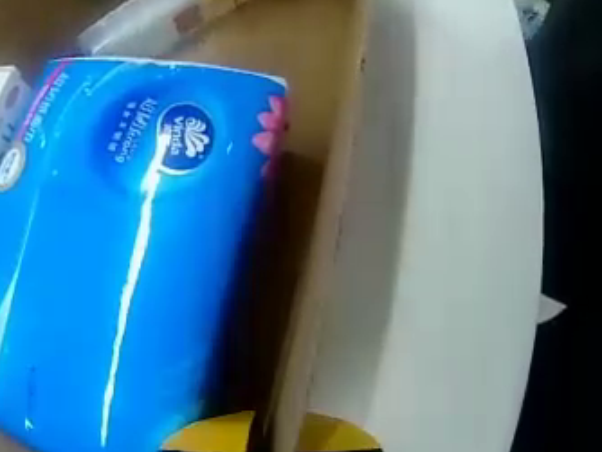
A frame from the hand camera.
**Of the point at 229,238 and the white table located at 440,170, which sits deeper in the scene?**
the white table located at 440,170

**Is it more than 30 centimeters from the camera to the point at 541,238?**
no

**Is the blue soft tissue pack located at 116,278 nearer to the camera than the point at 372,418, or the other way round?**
the blue soft tissue pack located at 116,278

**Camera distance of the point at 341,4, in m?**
0.176 meters

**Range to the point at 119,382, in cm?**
8.4 centimeters

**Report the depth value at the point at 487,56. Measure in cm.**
18.6 centimeters

